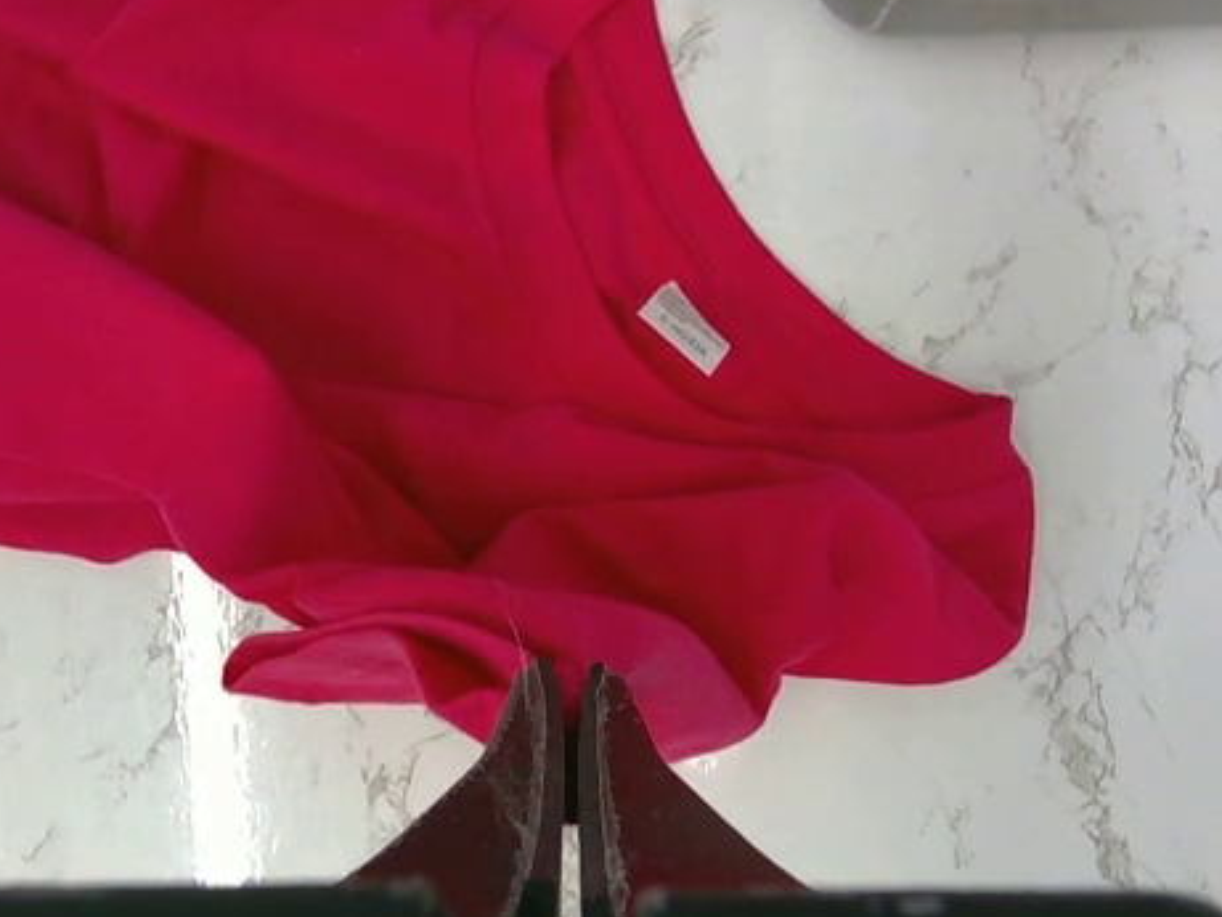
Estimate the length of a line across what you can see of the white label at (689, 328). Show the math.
True size ≈ 2.6 cm
Opposite edges: (652, 295), (721, 357)
Size in pixels = √((721 - 652)² + (357 - 295)²) = 93 px
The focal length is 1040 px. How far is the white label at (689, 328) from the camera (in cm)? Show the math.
Depth = focal length · true size / size in pixels = 1040 · 2.6 / 93 = 29.1 cm
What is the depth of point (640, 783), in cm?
10.1
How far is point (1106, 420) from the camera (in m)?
0.306
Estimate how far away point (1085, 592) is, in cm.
30.8
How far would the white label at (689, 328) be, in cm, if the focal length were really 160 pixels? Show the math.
Depth = focal length · true size / size in pixels = 160 · 2.6 / 93 = 4.5 cm
